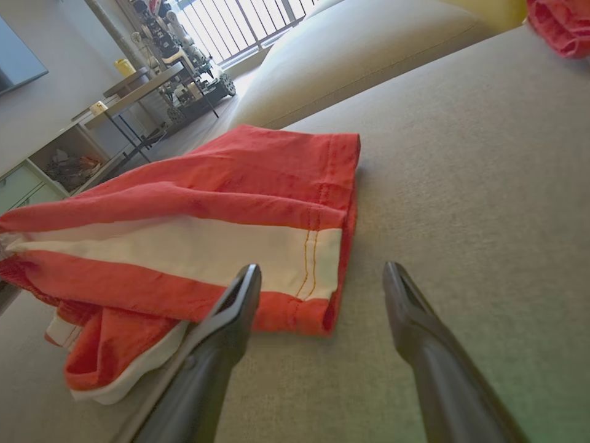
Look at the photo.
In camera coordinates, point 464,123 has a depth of 19.6 centimetres.
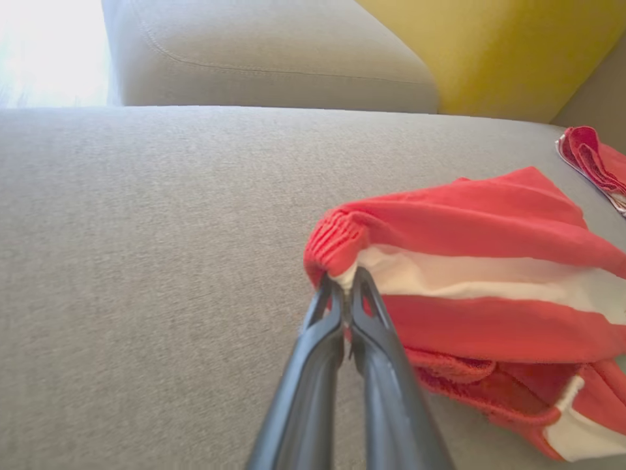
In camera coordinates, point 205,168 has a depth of 24.2 centimetres.
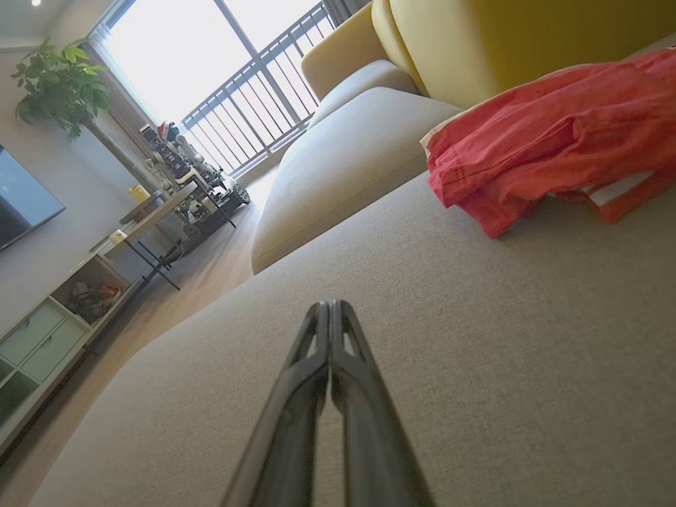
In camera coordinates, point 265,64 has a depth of 379.6 centimetres.
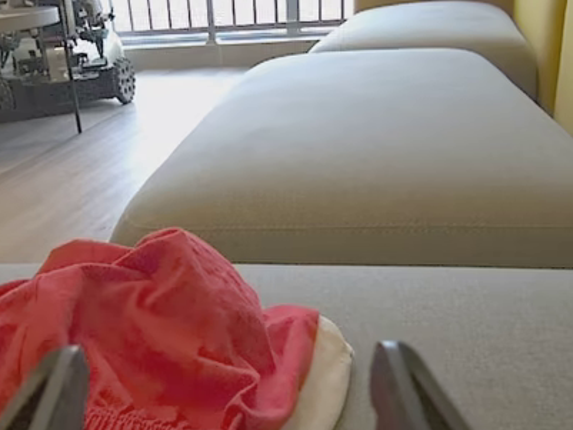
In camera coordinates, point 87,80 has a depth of 318.2 centimetres.
